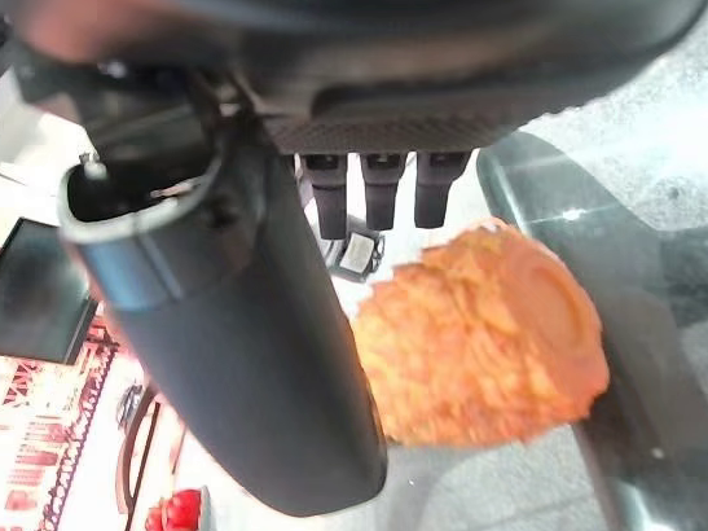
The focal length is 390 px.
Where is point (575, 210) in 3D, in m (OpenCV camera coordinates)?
(0.107, -0.027, 0.191)

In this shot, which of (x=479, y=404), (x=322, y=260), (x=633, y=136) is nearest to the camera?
(x=322, y=260)

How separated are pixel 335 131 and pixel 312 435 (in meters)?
0.054

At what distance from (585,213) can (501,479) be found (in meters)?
0.136

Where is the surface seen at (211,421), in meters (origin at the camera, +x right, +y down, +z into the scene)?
(-0.023, 0.025, 0.062)

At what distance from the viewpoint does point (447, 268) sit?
13.7cm

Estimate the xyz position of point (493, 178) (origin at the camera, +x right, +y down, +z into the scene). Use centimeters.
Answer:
(8.8, -5.6, 24.9)

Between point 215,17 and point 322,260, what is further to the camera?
point 322,260

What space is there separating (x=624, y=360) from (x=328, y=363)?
0.483ft

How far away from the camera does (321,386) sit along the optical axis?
2.58 inches

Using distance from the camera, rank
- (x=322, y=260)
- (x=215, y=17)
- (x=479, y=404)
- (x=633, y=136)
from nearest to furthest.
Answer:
(x=215, y=17), (x=322, y=260), (x=479, y=404), (x=633, y=136)

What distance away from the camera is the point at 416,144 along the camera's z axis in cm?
7.6

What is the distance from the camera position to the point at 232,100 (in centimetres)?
5.4

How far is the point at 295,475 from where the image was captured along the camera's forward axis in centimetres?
7.3

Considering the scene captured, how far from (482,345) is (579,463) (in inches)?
3.44

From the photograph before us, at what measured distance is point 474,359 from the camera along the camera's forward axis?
0.420 feet

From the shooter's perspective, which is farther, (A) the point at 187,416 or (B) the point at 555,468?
(B) the point at 555,468

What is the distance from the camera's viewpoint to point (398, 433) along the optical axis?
14.2 cm

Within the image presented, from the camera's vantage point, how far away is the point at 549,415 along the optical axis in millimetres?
127

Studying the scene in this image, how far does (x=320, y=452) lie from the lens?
0.234 ft

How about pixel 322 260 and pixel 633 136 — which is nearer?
pixel 322 260

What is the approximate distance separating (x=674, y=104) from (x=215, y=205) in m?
0.194
